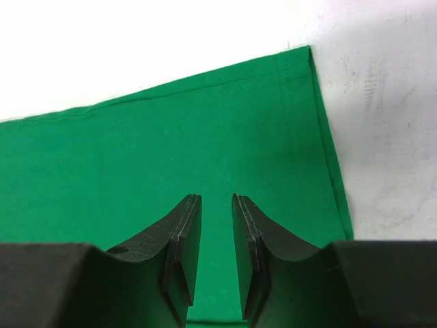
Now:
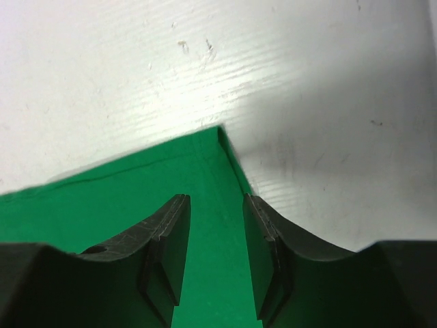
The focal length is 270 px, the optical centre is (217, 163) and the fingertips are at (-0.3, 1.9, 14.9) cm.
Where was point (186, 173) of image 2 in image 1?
[261, 96]
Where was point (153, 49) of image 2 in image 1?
out of view
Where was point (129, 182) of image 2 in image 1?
[195, 103]
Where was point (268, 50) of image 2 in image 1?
out of view
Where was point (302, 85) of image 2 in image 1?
[410, 4]
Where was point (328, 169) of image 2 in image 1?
[418, 104]
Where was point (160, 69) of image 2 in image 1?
out of view
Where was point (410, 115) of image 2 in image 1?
out of view
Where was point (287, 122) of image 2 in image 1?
[384, 47]
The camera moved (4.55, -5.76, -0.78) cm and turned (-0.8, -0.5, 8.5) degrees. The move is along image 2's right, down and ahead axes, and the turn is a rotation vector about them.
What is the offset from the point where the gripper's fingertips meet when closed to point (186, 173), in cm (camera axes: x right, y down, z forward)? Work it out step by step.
Match in image 1: (261, 96)
Lens distortion: small
With the camera's turn undone = (261, 96) rotated by (0.8, 0.5, -8.5) degrees = (253, 86)
Disparity in y = 86 − 173 = -87 px
Pixels from centre = 86 − 163 = -77 px
Depth = (focal length × move down − pixels from centre × move ahead) ÷ disparity = (270 × (-5.76) − (-77) × (-0.78)) ÷ (-87) = (-1555.2 − 60.06) ÷ (-87) = -1615.26 ÷ (-87) = 18.6 cm
Right of the camera = (x − centre x) × depth ÷ focal length = (186 − 217) × 18.6 ÷ 270 = -2.1 cm
Down from the camera = (y − centre y) × depth ÷ focal length = (173 − 163) × 18.6 ÷ 270 = 0.7 cm
From the fingertips = (right, down, depth) − fingertips = (-2.1, 0.7, 18.6) − (-0.3, 1.9, 14.9) = (-1.8, -1.2, 3.7) cm
Between the fingers? no
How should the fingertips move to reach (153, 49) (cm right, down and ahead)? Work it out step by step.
Match in image 1: out of view, so can't triangulate
Depth by eye ≈ 16.5 cm
Right of the camera = (x − centre x) × depth ÷ focal length = (153 − 217) × 16.5 ÷ 270 = -3.9 cm
Down from the camera = (y − centre y) × depth ÷ focal length = (49 − 163) × 16.5 ÷ 270 = -7.0 cm
From the fingertips = (right, down, depth) − fingertips = (-3.9, -7.0, 16.5) − (-0.3, 1.9, 14.9) = (-3.6, -8.9, 1.6) cm
Between the fingers? no
